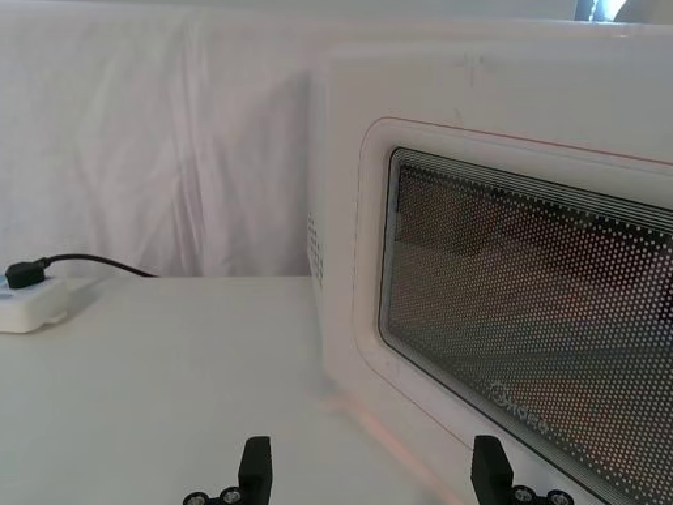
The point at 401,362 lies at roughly 30.7 cm from the camera.
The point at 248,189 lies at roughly 65.9 cm from the camera.
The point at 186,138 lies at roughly 63.2 cm from the camera.
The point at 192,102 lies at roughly 61.9 cm from the camera.
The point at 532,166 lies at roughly 21.1 cm from the camera.
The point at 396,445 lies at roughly 33.7 cm from the camera.
